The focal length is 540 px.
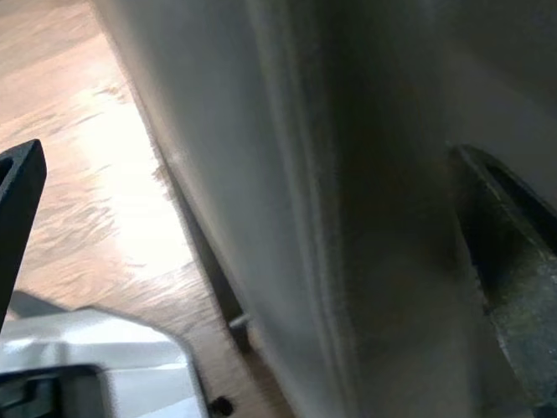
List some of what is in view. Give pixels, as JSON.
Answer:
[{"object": "backrest", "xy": [337, 125]}]

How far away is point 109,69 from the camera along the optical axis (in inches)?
53.40

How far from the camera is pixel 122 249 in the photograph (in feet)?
3.221

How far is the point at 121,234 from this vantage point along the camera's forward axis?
100.1 centimetres

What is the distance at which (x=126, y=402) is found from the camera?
547 mm

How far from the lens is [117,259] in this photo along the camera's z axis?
96.6cm

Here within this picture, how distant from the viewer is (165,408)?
0.544 metres

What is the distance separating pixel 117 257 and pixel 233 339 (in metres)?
0.286

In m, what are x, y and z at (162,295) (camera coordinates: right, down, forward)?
(-0.201, 0.146, 0.910)

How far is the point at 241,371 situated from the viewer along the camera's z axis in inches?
31.98

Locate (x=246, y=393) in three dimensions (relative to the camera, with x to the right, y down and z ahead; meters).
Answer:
(-0.050, 0.265, 0.793)

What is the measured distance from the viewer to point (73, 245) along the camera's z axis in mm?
1006
